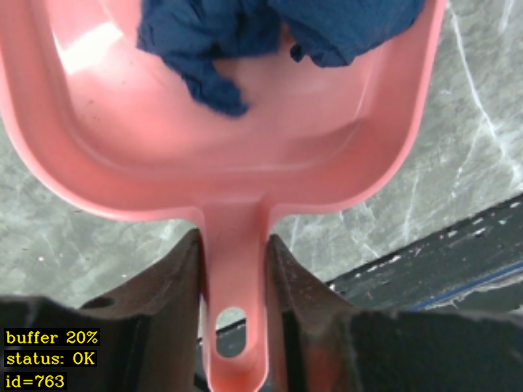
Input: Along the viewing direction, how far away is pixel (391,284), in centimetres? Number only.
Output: 24.1
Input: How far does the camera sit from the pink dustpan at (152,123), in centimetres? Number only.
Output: 14.1
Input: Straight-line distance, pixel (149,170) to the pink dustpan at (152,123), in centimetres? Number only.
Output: 1.9
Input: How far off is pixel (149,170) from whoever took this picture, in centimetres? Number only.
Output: 14.4
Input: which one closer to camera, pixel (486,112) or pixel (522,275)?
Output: pixel (486,112)
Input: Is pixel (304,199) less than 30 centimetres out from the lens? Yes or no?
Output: yes
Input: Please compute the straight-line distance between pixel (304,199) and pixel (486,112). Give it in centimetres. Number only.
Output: 10.8
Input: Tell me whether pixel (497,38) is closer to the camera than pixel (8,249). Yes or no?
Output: yes
